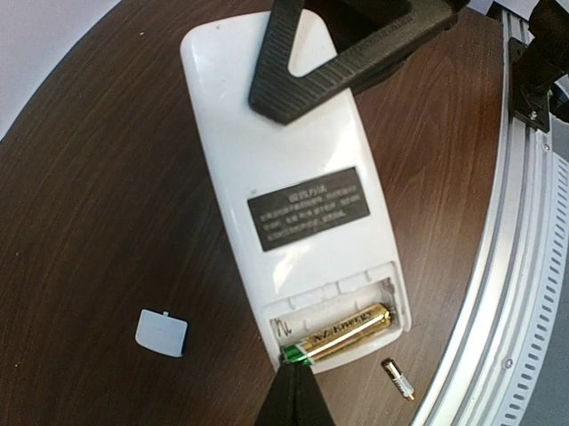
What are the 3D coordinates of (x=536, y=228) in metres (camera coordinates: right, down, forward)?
(0.278, 0.007, 0.262)

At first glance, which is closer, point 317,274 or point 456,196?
point 317,274

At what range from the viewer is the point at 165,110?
32.0cm

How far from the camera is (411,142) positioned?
29.7cm

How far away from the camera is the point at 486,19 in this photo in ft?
1.225

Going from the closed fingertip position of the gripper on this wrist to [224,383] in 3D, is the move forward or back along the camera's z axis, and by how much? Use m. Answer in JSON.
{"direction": "forward", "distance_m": 0.141}

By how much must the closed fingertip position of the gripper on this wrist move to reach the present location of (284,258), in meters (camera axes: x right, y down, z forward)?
(-0.003, -0.042, -0.003)

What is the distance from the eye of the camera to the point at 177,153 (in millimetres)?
301

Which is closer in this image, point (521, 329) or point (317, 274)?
point (317, 274)

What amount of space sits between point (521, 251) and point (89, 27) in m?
0.790

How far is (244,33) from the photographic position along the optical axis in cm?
8.5

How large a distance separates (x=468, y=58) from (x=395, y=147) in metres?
0.223

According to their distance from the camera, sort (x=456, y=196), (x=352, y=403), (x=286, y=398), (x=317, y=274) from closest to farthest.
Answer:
(x=286, y=398) → (x=317, y=274) → (x=352, y=403) → (x=456, y=196)

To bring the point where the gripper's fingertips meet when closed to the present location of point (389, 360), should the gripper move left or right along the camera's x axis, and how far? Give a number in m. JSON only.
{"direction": "right", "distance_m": 0.084}

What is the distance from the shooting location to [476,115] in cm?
30.8

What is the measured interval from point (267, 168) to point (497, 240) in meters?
0.284

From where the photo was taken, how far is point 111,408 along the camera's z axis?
0.735ft

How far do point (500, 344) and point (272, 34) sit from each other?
0.317 meters

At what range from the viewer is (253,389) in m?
0.232

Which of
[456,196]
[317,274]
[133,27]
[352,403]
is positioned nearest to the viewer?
[317,274]

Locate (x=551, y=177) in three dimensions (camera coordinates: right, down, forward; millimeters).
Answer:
(332, -58, 280)

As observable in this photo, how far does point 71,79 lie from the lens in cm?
35.8

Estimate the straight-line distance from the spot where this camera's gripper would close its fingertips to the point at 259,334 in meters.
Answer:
0.162

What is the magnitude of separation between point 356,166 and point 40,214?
0.394 m

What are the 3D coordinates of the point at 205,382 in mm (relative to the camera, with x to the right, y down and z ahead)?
(-77, 143, 234)

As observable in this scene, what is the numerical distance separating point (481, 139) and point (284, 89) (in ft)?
1.043

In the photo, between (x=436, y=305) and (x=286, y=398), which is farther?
(x=436, y=305)
